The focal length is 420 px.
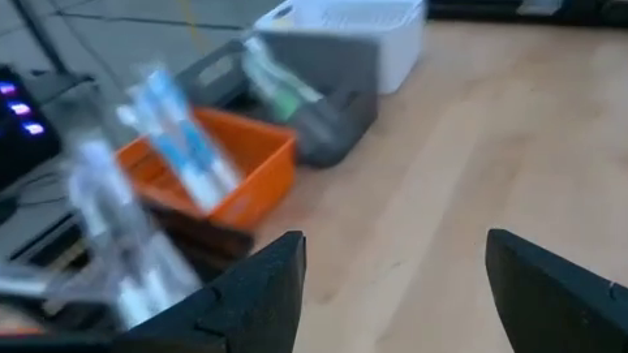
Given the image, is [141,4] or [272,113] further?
[141,4]

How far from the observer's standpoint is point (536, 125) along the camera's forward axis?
0.417 m

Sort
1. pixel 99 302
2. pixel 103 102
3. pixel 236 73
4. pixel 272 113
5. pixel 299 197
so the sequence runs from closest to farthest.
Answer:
pixel 99 302, pixel 299 197, pixel 272 113, pixel 236 73, pixel 103 102

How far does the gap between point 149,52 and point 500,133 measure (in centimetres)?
336.2

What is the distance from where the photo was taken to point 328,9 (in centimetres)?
62.6

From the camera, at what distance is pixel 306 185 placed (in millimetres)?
414

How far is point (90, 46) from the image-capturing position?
368.9 cm

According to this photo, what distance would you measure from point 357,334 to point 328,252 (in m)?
0.077

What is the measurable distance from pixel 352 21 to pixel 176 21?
11.868 ft

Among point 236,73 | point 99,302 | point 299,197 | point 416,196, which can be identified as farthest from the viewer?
point 236,73

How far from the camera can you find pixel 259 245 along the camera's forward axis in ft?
1.197

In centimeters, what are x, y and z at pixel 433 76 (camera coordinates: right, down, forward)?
(15.5, -13.0, 53.4)

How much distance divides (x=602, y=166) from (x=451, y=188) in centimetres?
13.7

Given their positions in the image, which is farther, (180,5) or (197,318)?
(180,5)

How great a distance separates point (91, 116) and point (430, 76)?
8.461ft

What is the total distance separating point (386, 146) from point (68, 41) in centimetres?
425.0

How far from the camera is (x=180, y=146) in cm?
40.0

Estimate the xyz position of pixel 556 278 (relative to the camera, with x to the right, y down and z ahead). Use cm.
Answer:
(4.4, 1.9, 7.3)

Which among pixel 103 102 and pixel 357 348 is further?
pixel 103 102

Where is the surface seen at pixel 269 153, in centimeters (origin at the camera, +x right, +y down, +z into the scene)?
(-4.1, -2.2, 40.3)

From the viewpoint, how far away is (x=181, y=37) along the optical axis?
347.4 centimetres

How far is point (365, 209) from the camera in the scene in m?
0.373

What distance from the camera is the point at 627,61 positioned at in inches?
18.67
